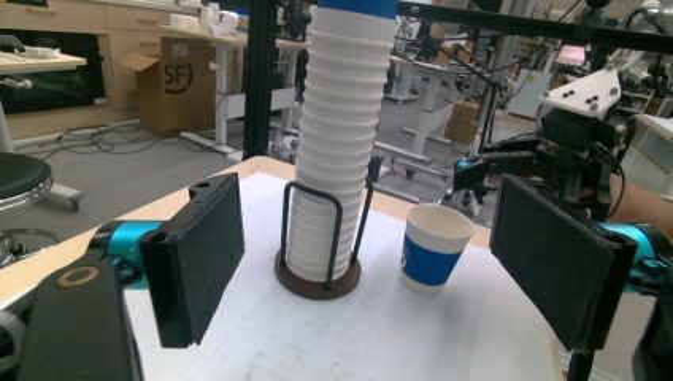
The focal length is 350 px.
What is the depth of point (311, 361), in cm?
31.8
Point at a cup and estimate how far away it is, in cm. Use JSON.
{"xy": [429, 243], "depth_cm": 38.4}
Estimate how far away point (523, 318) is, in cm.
41.2
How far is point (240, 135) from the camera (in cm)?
261.1
